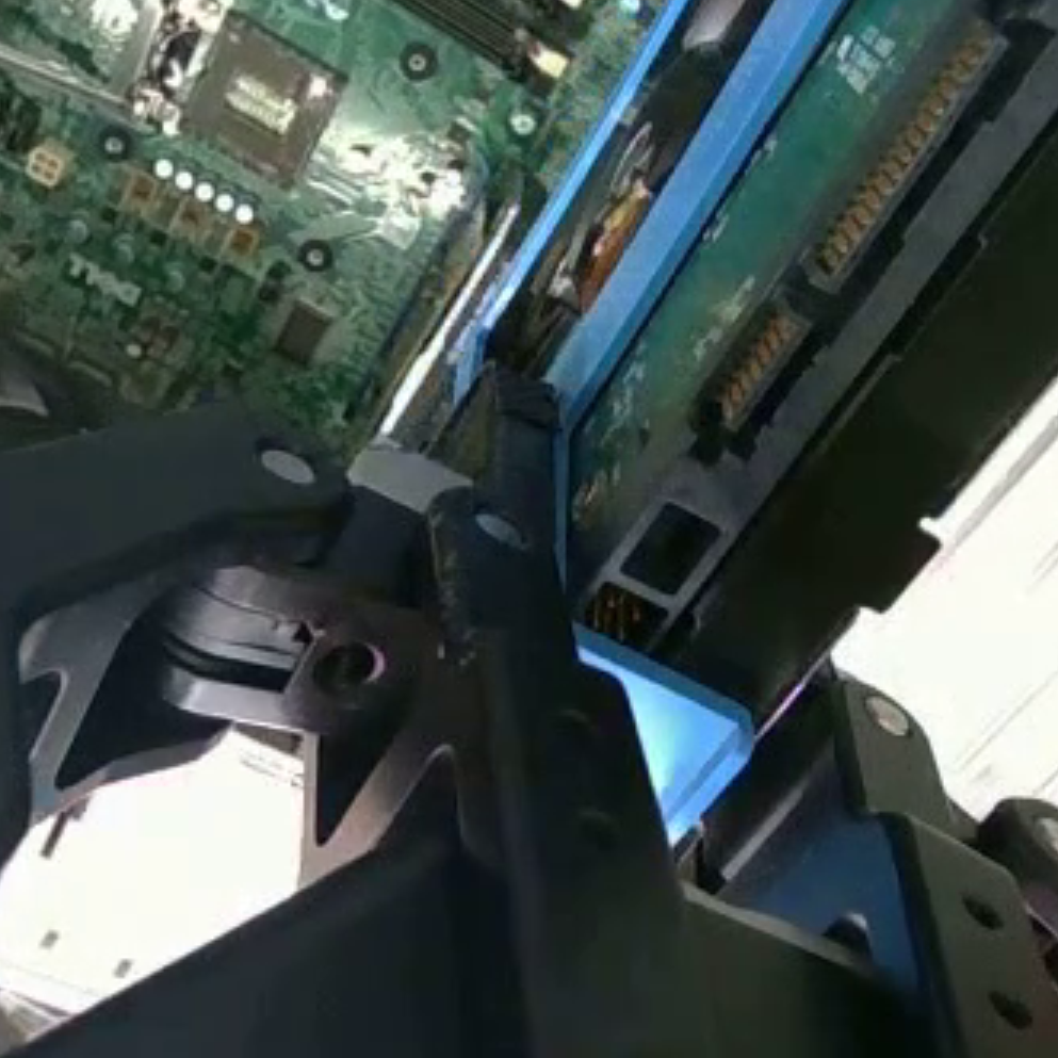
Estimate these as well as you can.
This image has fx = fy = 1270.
(1) With the gripper opened to 9.4 cm, will the chip near [266, 100] fit between the fingers?
Solution: Yes
